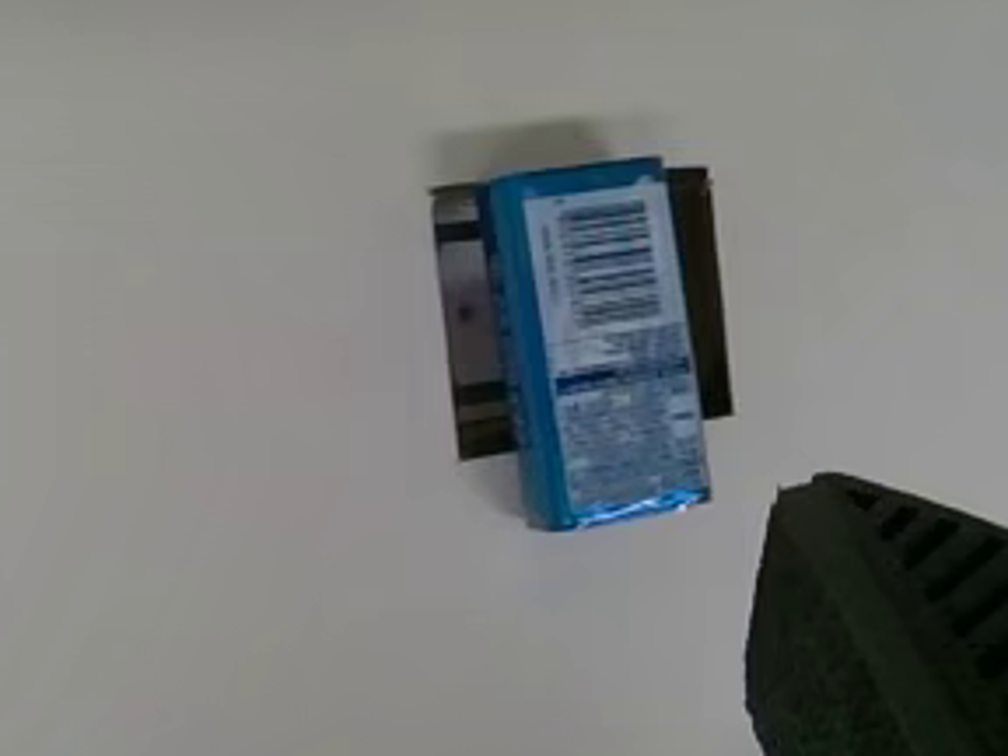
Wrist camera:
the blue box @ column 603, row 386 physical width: 4cm
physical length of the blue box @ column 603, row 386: 7cm
